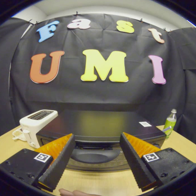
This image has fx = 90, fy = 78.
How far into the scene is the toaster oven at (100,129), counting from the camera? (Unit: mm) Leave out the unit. 225
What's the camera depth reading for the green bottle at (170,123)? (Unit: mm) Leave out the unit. 327
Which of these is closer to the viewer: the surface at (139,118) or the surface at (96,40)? surface at (139,118)
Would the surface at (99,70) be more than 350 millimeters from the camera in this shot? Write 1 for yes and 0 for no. 1
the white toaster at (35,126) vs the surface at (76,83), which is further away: surface at (76,83)
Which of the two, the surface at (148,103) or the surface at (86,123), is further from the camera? surface at (148,103)
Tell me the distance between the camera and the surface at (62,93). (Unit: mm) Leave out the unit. 593
